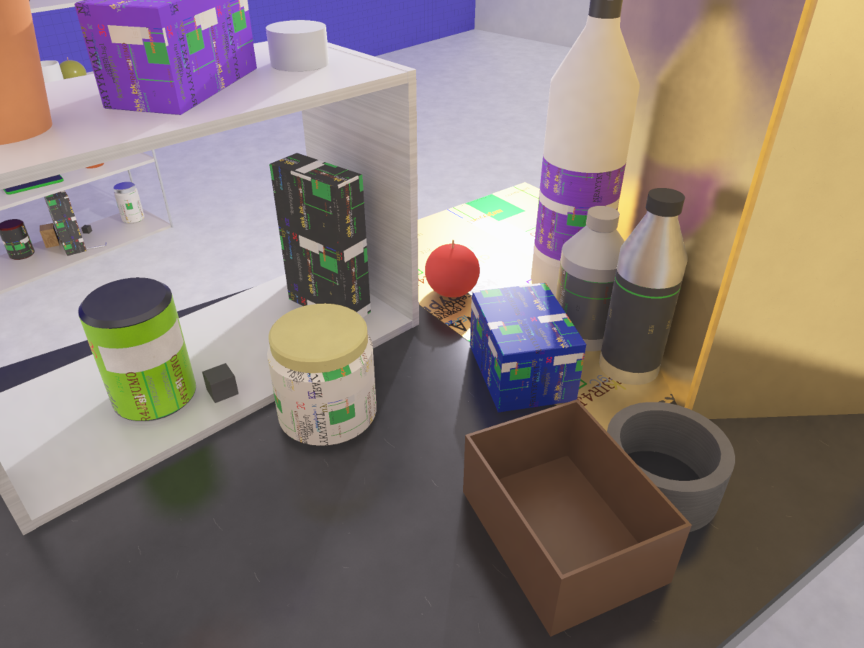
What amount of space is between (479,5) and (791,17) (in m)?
4.68

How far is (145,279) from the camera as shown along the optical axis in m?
0.59

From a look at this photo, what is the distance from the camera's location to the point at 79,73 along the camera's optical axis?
197.2cm

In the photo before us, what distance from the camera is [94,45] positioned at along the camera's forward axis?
18.40 inches

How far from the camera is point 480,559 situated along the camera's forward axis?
1.627 feet

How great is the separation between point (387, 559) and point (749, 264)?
35.6cm

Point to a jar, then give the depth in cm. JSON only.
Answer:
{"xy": [322, 374], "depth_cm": 54.1}

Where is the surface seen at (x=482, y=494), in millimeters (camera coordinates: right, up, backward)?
(38, -128, -507)

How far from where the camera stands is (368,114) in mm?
640

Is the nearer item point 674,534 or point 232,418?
point 674,534

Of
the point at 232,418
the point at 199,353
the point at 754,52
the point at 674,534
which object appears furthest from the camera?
the point at 199,353

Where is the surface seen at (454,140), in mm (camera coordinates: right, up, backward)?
(101, 821, -3004)

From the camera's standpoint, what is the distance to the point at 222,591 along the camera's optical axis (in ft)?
1.56

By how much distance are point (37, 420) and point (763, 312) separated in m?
0.63

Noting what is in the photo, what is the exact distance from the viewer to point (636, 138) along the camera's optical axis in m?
0.72

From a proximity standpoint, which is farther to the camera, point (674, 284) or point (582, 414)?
point (674, 284)

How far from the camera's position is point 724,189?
52.9 centimetres

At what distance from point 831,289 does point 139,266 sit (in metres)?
2.00
